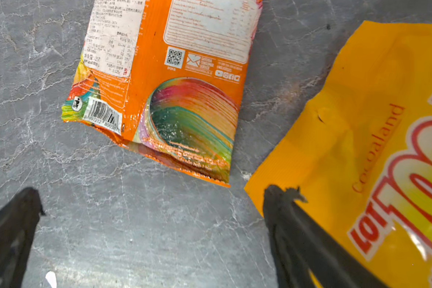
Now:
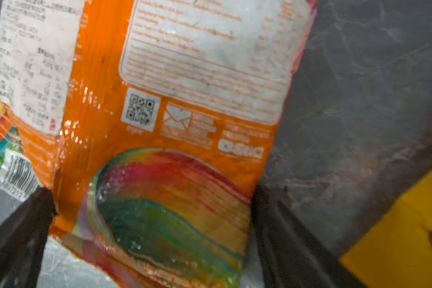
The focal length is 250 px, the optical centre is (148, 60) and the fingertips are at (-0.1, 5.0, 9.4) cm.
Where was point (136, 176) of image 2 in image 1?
[172, 93]
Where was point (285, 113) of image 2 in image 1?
[250, 60]
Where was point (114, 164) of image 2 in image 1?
[160, 88]
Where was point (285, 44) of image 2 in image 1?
[246, 22]
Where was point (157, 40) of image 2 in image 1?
[182, 21]
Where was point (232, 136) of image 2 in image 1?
[222, 68]
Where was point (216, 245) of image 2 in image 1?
[217, 130]
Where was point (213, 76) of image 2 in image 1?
[211, 38]
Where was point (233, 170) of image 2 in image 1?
[224, 86]
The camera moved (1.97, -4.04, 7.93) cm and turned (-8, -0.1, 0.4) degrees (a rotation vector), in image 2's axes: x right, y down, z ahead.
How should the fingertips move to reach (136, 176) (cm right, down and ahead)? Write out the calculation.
Match in image 1: (172, 93)
Lens distortion: small
Corrected for the turn = (172, 93) rotated by (8, 0.1, -0.4) degrees = (172, 58)
Shift in y = 58 - 176 = -118 px
Pixels from centre = 58 - 60 = -2 px
Depth = (focal length * move down - pixels from centre * move ahead) / shift = (250 * (-4.04) - (-2) * 7.93) / (-118) = (-1010 - (-15.86)) / (-118) = -994.14 / (-118) = 8.4 cm
Right of the camera ~ -0.4 cm
Down from the camera ~ 3.7 cm
Offset = (right, down, depth) - fingertips = (-0.4, 3.7, 8.4) - (-0.1, 5.0, 9.4) = (-0.3, -1.3, -1.0) cm
Between the fingers? maybe
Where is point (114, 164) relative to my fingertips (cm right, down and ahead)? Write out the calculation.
Match in image 1: (160, 88)
Lens distortion: small
Corrected for the turn = (160, 88) rotated by (8, 0.1, -0.4) degrees = (160, 53)
Shift in y = 53 - 164 = -111 px
Pixels from centre = 53 - 60 = -7 px
Depth = (focal length * move down - pixels from centre * move ahead) / shift = (250 * (-4.04) - (-7) * 7.93) / (-111) = (-1010 - (-55.51)) / (-111) = -954.49 / (-111) = 8.6 cm
Right of the camera ~ -1.2 cm
Down from the camera ~ 3.4 cm
Offset = (right, down, depth) - fingertips = (-1.2, 3.4, 8.6) - (-0.1, 5.0, 9.4) = (-1.1, -1.6, -0.8) cm
Between the fingers? no
